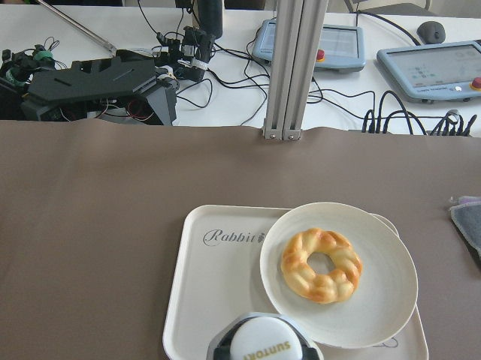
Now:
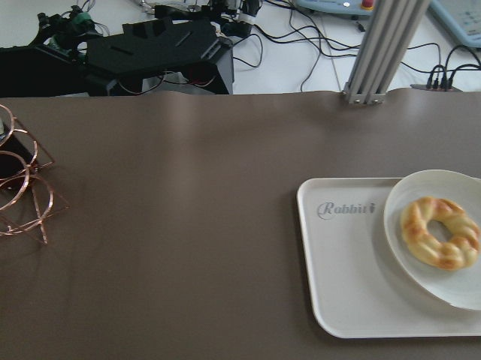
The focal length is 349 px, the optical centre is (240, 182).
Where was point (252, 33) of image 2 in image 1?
[205, 78]
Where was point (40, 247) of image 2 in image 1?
out of view
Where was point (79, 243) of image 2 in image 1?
out of view
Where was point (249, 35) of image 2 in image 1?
[202, 80]
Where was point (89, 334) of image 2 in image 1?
out of view
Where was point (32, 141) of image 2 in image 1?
out of view
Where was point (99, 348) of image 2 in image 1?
out of view
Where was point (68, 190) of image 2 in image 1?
out of view
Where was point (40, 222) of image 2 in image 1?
out of view
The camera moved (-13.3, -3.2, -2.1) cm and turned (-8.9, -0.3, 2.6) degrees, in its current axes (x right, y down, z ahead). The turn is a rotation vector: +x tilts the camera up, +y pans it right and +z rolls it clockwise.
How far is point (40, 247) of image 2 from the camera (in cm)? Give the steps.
In image 1: out of view, so can't triangulate
Estimated depth ≈ 49.4 cm
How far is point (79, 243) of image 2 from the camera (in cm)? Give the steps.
In image 1: out of view, so can't triangulate
Estimated depth ≈ 49.8 cm
